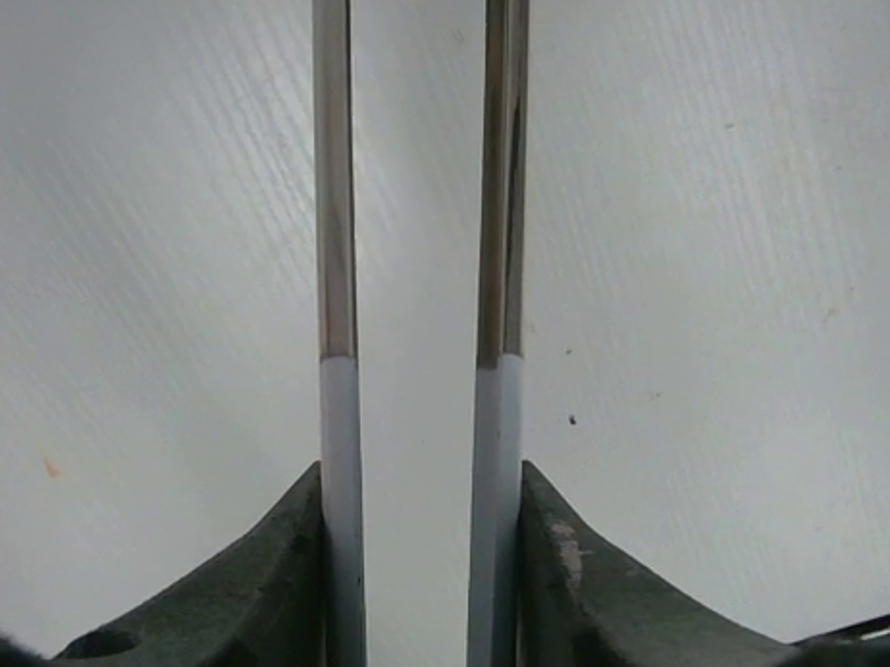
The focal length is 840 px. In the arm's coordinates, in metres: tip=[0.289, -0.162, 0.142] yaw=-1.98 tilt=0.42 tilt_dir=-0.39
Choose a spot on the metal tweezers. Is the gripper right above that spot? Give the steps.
Metal tweezers: at (492, 563)
Going straight down, the gripper lands at: (429, 240)
Gap right in the picture ≈ 0.010 m
Gap up in the picture ≈ 0.007 m (measured in the arm's xy plane; from this camera angle, the point appears below the landing spot)
Picture right, in the arm's axes = (cos(yaw), sin(yaw)) = (cos(-1.98), sin(-1.98)) = (-0.398, -0.917)
Picture up, in the arm's axes = (-sin(yaw), cos(yaw)) = (0.917, -0.398)
Move = gap right · picture right + gap up · picture up = 0.010 · (-0.398, -0.917) + 0.007 · (0.917, -0.398) = (0.002, -0.012) m
New position = tip + move = (0.289, -0.162) + (0.002, -0.012) = (0.291, -0.174) m
Length of the move = √(0.002² + (-0.012)²) = 0.012 m
Lined up (within 0.02 m)? 0.012 < 0.02, so yes
